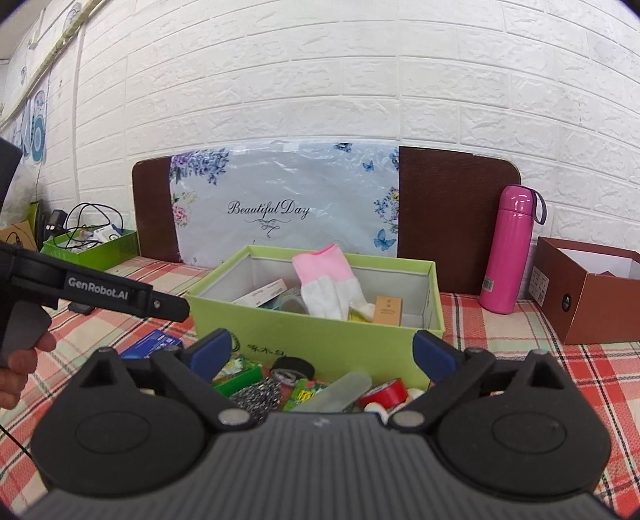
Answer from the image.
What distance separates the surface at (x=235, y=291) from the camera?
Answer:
42.1 cm.
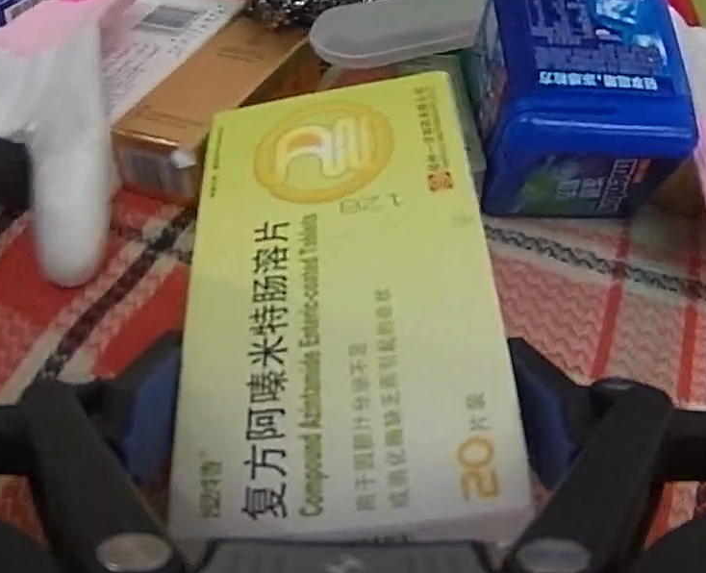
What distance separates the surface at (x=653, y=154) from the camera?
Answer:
17.3 cm.
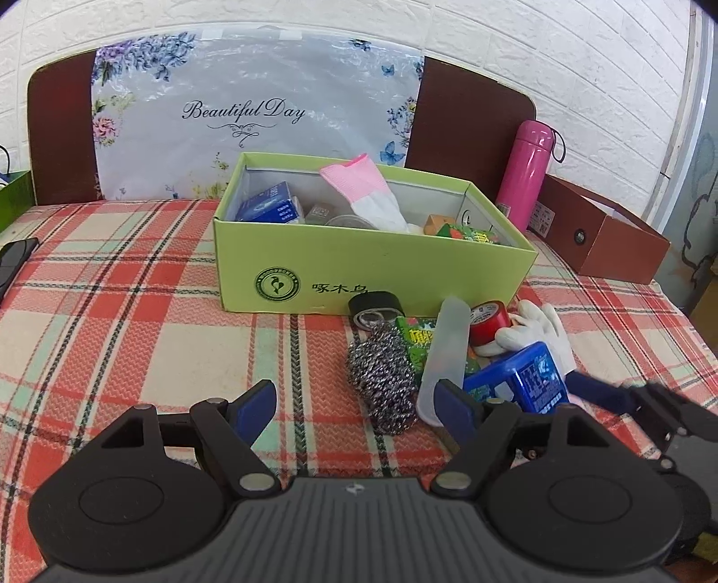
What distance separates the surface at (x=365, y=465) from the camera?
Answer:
18.7 cm.
